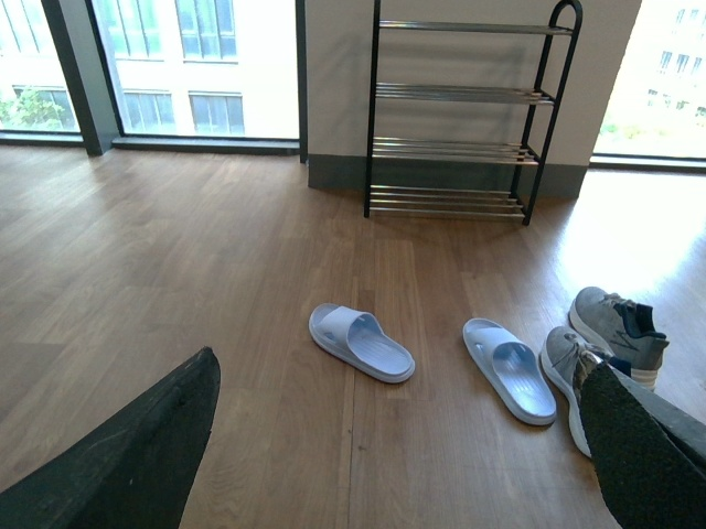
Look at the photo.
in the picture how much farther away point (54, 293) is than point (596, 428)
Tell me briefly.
I'd say 898mm.
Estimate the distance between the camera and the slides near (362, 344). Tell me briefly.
Looks like 815mm.
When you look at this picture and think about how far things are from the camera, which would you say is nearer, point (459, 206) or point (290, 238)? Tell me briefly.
Point (290, 238) is closer.
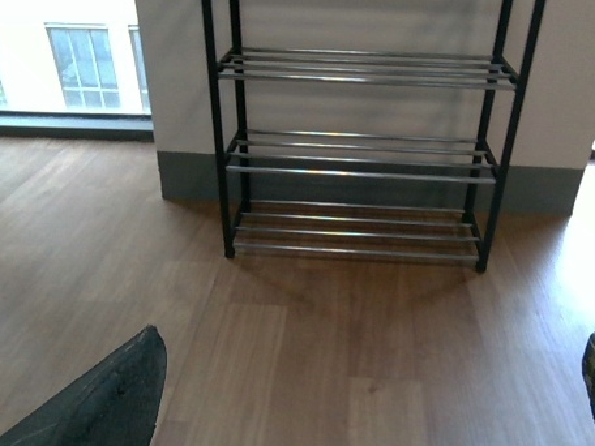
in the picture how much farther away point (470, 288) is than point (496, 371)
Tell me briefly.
I'd say 168mm.
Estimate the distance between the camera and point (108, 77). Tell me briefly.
Looks like 1659mm.
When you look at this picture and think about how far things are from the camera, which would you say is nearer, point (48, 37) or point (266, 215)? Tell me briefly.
Point (266, 215) is closer.
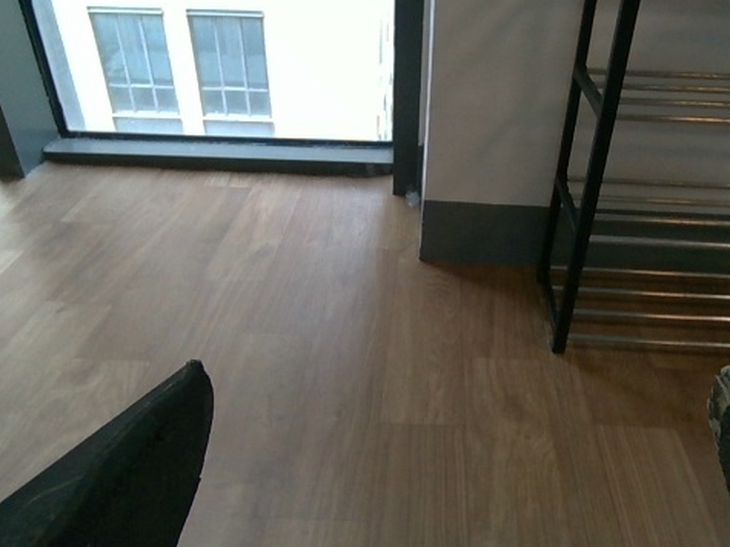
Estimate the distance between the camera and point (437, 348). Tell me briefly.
Looks like 884mm.
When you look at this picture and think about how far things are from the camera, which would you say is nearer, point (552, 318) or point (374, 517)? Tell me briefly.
Point (374, 517) is closer.
